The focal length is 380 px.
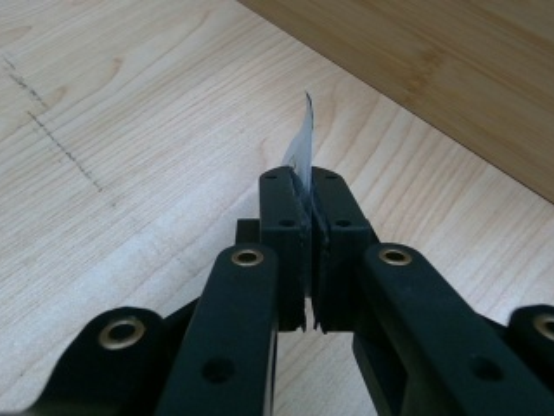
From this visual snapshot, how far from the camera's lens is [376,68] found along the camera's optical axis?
0.194m

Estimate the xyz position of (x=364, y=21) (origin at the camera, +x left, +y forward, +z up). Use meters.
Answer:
(-0.042, 0.182, 0.090)

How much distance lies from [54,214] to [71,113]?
0.057 meters

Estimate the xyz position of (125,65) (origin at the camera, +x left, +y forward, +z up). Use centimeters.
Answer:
(8.2, 20.2, 7.7)

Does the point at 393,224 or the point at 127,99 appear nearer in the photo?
the point at 393,224

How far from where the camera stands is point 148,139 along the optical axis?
17.7cm

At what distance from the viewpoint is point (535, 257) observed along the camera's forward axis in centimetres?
15.9

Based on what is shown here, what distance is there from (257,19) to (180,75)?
6.4cm

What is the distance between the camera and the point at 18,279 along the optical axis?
0.461ft

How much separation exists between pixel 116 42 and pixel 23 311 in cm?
15.1

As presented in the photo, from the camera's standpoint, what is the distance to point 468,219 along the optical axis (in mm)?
166

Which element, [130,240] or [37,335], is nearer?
[37,335]

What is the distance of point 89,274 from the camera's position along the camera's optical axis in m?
0.143

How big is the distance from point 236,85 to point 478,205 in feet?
0.434

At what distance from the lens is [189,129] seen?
0.597 ft

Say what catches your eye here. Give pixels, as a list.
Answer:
- sachet (300, 143)

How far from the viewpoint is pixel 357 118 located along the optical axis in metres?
0.192

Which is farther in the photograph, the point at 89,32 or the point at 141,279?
the point at 89,32
